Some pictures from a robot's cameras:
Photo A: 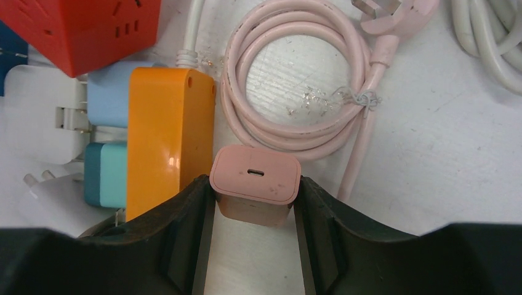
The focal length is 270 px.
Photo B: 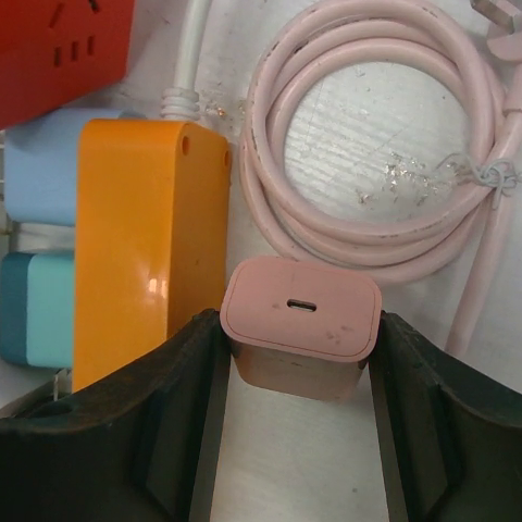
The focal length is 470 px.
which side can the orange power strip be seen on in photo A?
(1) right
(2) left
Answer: 2
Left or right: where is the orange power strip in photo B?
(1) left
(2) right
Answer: 1
